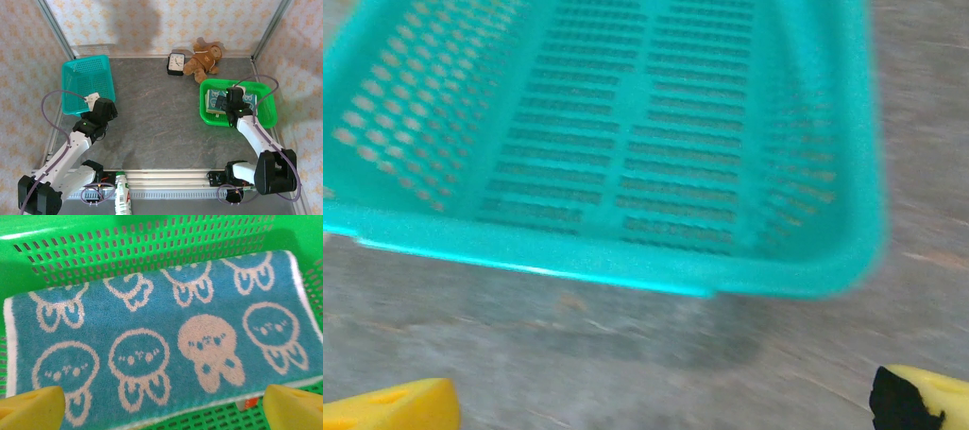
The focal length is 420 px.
How far is the teal basket at 589,271 from my fingertips in centimeters? Number only.
Answer: 6.9
